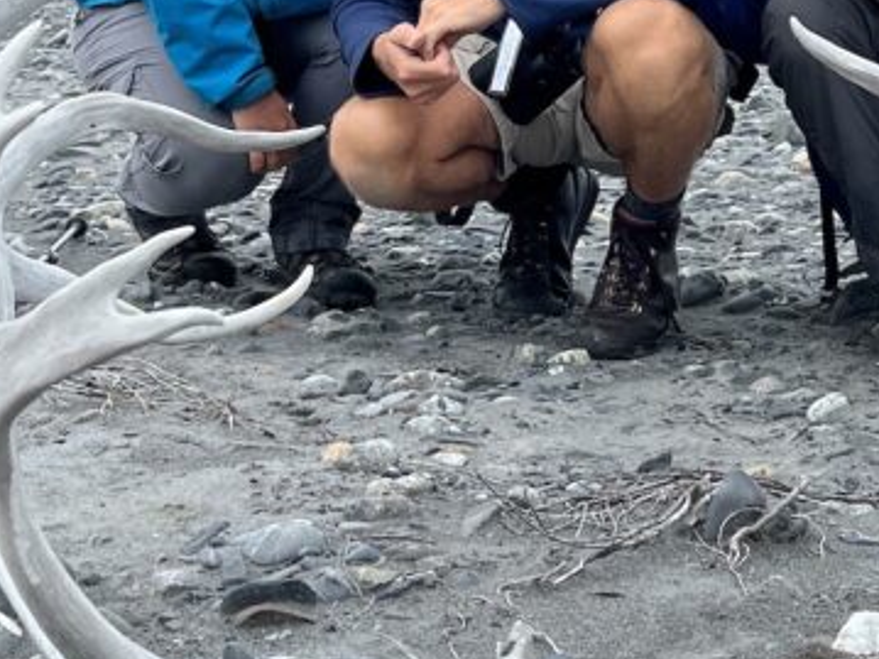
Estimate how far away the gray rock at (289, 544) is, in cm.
486.3
